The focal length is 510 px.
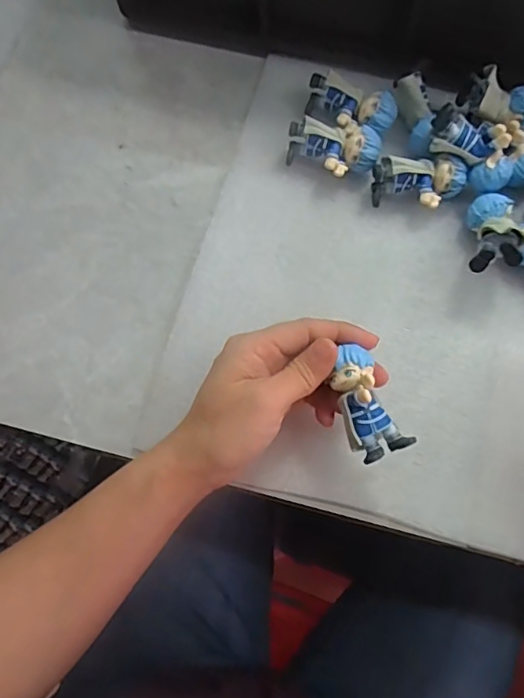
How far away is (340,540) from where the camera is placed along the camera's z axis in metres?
0.714

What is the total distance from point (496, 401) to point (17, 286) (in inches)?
12.65

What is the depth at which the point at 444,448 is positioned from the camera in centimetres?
31.2

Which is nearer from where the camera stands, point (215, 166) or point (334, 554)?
point (215, 166)

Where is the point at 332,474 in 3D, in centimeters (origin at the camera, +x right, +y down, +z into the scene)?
(4.2, 7.4, 30.2)

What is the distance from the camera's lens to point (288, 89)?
0.385 meters

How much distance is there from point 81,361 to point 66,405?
29mm

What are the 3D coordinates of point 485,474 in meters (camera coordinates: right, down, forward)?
(0.134, 0.075, 0.308)

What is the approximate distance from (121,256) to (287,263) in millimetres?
115

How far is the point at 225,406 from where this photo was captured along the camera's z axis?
257mm

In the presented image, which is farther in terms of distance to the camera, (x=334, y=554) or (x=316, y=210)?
(x=334, y=554)

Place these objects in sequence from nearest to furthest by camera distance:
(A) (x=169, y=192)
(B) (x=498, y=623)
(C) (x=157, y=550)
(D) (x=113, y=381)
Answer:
1. (C) (x=157, y=550)
2. (D) (x=113, y=381)
3. (A) (x=169, y=192)
4. (B) (x=498, y=623)

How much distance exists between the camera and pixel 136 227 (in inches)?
14.25

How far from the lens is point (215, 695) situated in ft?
1.139

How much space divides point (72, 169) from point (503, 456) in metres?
0.351

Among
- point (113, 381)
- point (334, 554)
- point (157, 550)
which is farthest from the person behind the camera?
point (334, 554)

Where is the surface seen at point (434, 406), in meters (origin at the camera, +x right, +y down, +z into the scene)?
(0.107, 0.036, 0.321)

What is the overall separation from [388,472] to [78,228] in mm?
265

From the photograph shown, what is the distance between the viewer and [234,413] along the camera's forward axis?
10.09 inches

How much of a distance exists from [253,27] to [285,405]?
0.960 ft

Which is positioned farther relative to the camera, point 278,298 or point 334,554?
point 334,554

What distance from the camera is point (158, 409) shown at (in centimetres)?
32.1

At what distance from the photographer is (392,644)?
1.552 ft
